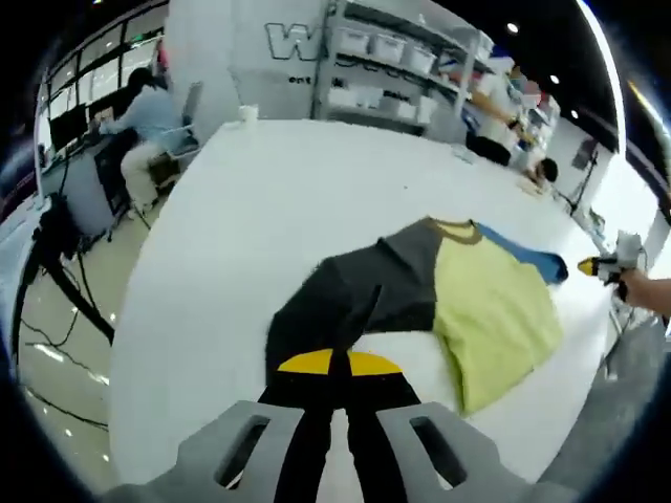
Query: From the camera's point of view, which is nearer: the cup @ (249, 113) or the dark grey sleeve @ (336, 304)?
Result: The dark grey sleeve, I think.
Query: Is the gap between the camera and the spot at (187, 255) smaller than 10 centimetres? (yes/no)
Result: No.
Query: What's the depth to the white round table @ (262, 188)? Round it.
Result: 0.36 metres from the camera.
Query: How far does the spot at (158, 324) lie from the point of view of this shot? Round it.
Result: Close to 0.16 metres.
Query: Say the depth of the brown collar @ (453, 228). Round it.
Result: I'd say 0.38 metres.
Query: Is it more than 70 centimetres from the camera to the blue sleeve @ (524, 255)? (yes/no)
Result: No.
